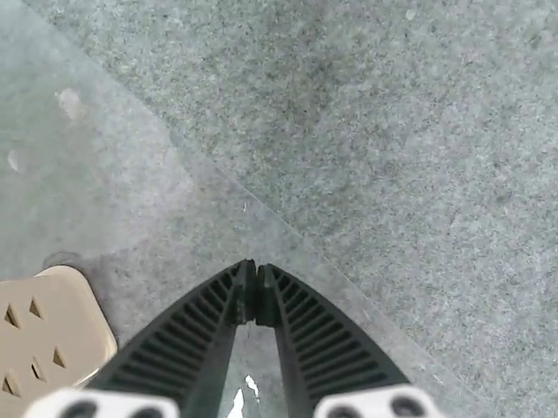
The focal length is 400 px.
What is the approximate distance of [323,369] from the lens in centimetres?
8.7

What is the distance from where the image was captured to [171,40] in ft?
0.775

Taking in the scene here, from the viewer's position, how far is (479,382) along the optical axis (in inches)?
9.01

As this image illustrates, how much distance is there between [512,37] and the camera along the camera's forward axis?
22.2 centimetres

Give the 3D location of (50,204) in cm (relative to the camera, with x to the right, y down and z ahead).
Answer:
(-13.7, -0.3, 24.4)

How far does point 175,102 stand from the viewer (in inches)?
9.33

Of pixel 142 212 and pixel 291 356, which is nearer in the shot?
pixel 291 356

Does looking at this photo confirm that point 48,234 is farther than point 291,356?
Yes

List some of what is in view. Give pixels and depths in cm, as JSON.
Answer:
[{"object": "basket", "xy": [42, 342], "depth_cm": 18.6}]

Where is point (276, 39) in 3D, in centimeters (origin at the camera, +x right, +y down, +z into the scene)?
(-0.1, -9.9, 23.2)

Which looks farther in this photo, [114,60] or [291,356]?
[114,60]

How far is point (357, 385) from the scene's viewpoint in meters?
0.082

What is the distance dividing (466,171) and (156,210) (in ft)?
0.597

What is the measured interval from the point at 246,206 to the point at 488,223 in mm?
140

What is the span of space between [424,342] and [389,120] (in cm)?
13.1

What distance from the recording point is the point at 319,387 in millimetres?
83

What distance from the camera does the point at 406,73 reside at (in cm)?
22.7
